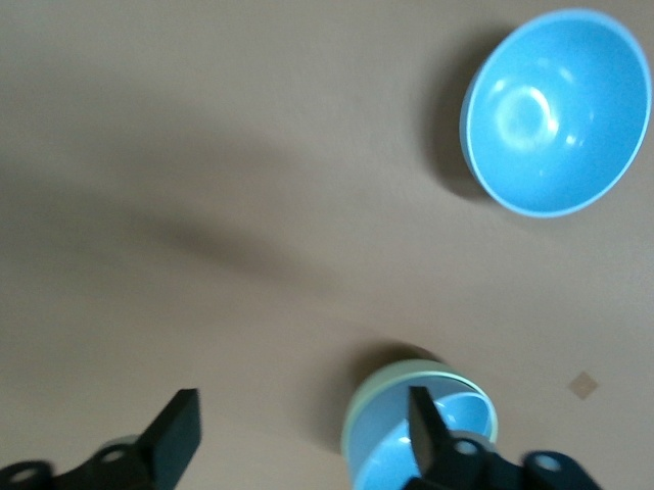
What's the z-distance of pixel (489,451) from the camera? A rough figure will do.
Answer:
Approx. 0.11 metres.
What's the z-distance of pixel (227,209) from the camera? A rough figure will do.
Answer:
Approx. 0.32 metres.
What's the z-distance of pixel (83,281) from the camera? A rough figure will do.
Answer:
Approx. 0.32 metres.
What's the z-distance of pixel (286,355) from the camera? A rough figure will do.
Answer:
Approx. 0.36 metres.
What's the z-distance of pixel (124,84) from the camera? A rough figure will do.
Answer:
Approx. 0.28 metres.
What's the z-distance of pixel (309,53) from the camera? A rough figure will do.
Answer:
Approx. 0.29 metres.
